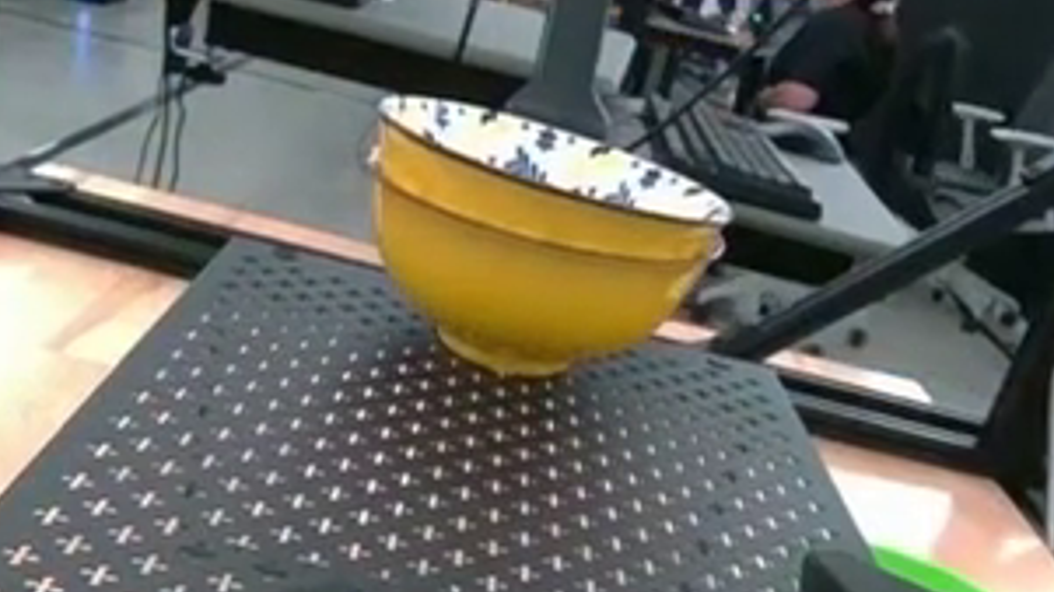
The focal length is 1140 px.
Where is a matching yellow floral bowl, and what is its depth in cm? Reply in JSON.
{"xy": [541, 229], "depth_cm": 33.5}
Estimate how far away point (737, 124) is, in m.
1.390
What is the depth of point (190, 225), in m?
0.881
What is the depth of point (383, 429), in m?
0.324
